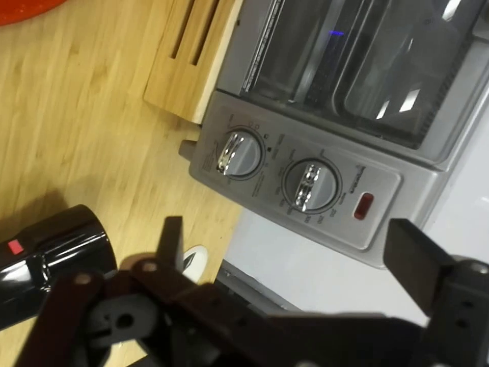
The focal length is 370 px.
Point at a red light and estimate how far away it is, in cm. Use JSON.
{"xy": [364, 205], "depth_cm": 27.1}
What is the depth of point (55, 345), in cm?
8.3
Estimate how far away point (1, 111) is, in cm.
26.4
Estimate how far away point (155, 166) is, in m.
0.405
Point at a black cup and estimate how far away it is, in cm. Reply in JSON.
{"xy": [9, 277], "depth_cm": 27.1}
